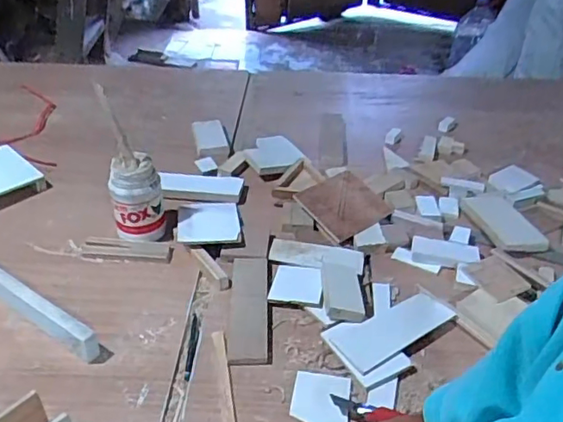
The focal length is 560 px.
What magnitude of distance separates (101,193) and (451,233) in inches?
23.83

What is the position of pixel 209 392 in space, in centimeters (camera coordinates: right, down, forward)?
(-8.9, 22.3, 69.0)

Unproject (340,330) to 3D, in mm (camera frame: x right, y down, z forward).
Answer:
(80, 160, 752)

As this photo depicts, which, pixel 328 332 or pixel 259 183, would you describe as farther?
pixel 259 183

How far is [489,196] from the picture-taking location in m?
1.00

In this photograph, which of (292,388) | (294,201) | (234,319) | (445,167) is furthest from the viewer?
(445,167)

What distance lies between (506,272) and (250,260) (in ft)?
1.25

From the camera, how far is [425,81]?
1465 millimetres

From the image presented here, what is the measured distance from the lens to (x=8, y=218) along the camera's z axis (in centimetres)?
95.3

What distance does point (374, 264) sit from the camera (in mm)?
869

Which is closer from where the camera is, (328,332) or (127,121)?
(328,332)

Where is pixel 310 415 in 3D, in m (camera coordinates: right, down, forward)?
(0.034, 0.238, 0.652)

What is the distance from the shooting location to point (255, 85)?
1.36 m

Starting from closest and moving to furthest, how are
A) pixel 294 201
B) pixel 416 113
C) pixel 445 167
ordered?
pixel 294 201 → pixel 445 167 → pixel 416 113

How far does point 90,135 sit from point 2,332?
511 millimetres

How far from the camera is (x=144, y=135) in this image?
126.2 cm

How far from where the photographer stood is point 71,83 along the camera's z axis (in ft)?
4.53

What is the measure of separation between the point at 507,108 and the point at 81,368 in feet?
3.46

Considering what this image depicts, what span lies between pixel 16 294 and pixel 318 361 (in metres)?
0.42

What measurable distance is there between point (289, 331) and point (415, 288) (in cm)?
20.5

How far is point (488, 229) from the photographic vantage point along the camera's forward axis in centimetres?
92.8

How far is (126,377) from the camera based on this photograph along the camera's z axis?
2.315 feet

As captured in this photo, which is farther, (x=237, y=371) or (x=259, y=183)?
(x=259, y=183)
